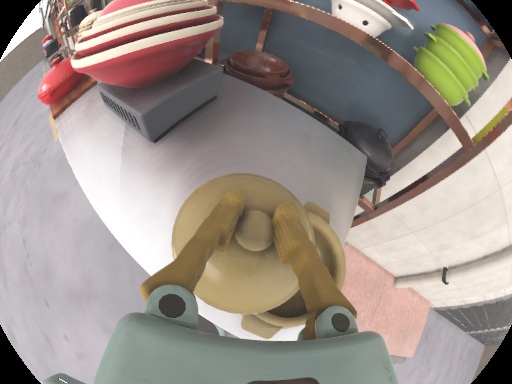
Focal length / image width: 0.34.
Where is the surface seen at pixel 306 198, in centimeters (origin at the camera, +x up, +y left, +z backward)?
(-1.2, -9.4, -31.5)

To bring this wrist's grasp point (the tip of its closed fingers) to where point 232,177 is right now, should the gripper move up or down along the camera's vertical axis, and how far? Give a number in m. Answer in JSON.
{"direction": "up", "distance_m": 0.032}

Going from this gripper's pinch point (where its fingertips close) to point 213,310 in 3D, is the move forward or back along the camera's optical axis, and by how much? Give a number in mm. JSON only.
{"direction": "forward", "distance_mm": 72}

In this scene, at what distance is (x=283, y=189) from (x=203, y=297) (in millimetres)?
138

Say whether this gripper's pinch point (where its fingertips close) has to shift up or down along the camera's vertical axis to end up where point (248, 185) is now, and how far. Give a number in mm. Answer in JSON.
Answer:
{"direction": "up", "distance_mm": 24}

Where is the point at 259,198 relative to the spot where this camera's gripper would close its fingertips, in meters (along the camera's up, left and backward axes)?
(0.011, -0.002, -0.023)

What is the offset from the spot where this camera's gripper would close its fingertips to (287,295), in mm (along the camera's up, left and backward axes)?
(-81, -29, -8)

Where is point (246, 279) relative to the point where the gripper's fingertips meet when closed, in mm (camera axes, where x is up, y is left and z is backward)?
(-52, 9, 9)

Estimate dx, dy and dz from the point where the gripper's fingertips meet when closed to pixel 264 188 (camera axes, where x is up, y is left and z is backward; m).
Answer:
(0.021, -0.007, -0.035)

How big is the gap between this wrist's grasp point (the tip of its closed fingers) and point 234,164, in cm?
19.9

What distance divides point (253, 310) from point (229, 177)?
13.5 cm

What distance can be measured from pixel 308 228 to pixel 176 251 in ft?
0.429

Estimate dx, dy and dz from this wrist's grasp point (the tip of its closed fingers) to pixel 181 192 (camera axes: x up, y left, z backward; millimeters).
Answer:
(16, 126, -139)

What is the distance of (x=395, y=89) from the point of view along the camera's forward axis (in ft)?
1.480

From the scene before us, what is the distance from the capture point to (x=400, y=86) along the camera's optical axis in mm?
427

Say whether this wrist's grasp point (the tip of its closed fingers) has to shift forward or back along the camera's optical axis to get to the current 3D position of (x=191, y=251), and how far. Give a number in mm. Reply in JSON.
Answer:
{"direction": "back", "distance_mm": 63}

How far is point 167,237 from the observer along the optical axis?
0.783 ft

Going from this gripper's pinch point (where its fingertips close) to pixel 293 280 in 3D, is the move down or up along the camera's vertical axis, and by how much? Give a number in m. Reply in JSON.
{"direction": "down", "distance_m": 0.063}

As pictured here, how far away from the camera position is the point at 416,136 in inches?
19.73

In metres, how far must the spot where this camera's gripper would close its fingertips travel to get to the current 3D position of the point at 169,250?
0.179
